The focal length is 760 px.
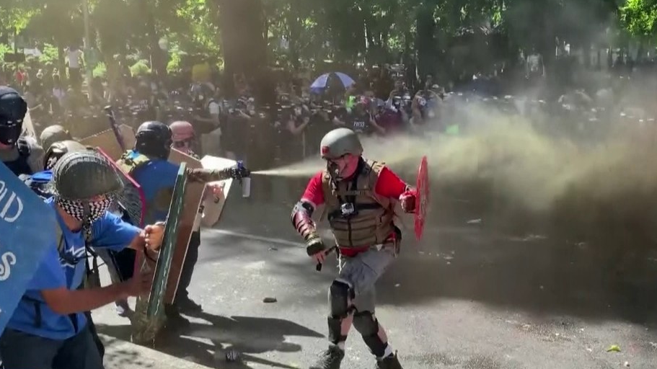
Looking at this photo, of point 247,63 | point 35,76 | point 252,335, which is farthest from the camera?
point 35,76

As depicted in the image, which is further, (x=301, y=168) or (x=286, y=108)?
(x=286, y=108)

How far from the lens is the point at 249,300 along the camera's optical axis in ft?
23.4

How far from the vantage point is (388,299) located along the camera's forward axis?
7062 millimetres

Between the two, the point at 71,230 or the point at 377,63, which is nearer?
the point at 71,230

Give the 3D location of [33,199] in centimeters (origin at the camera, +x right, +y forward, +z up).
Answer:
(-107, 284, -6)

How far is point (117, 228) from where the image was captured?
3.51 meters

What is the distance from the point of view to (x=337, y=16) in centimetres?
1983

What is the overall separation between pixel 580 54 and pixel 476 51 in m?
2.61

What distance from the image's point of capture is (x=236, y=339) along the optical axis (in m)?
6.23

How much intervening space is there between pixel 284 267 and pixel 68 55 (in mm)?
20682

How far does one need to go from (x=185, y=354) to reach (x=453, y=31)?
13.6m

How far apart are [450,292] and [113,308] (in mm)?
3093

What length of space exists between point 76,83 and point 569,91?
16013 millimetres

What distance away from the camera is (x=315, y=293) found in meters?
7.31

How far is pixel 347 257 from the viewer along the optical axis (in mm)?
5163

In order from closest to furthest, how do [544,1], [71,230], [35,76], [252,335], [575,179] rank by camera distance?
[71,230]
[252,335]
[575,179]
[544,1]
[35,76]

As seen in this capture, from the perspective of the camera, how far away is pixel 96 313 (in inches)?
263

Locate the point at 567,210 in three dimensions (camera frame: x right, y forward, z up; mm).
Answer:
(3526, 11054, -378)

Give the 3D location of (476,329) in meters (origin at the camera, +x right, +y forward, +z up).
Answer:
(1.23, 6.23, -1.20)

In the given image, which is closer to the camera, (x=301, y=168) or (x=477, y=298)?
(x=477, y=298)

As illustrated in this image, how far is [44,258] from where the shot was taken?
2933mm

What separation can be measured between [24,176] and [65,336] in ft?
2.60
